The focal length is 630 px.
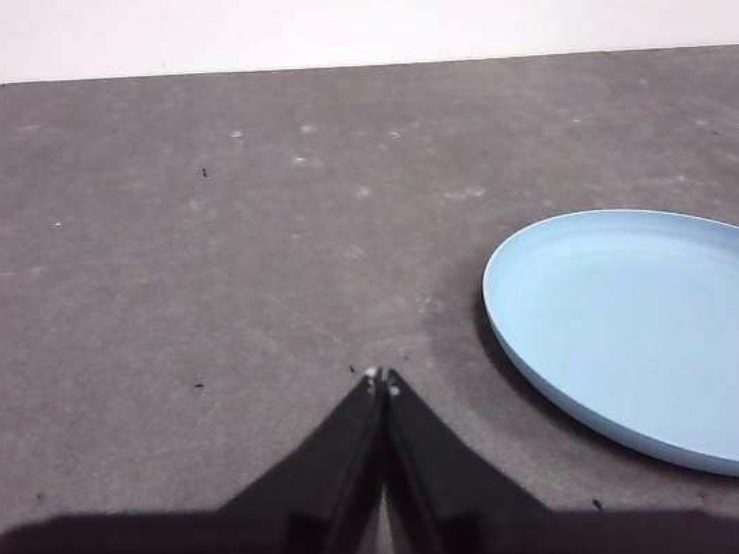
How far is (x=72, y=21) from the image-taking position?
66.8cm

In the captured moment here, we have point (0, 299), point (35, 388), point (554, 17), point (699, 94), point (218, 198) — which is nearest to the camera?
point (35, 388)

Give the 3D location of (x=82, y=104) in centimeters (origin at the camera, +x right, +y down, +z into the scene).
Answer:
(-28.6, -17.2, 63.0)

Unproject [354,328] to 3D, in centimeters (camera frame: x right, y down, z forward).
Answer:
(-0.8, 2.7, 33.6)

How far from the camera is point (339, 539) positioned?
0.266ft

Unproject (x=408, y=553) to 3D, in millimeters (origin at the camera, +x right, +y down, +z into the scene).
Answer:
(6, 41, 95)

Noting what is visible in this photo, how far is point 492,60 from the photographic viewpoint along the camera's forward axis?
0.780 m

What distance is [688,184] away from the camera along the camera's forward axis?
1.601 feet

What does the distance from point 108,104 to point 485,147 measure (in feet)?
1.234

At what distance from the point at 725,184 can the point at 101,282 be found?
45.8 cm

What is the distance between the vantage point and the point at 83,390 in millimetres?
297

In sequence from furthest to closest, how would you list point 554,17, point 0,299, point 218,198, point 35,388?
point 554,17
point 218,198
point 0,299
point 35,388

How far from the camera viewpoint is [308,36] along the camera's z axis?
2.387ft

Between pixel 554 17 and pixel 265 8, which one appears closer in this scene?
pixel 265 8

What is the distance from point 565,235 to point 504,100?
0.313 meters

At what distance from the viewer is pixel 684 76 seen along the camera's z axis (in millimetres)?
721

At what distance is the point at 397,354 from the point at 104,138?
378 mm

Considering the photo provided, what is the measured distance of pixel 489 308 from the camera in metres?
0.310

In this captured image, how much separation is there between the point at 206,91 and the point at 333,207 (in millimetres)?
299

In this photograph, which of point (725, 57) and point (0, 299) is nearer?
point (0, 299)

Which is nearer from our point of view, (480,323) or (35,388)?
(35,388)

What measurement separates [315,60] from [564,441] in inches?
23.38

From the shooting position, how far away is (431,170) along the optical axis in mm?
507
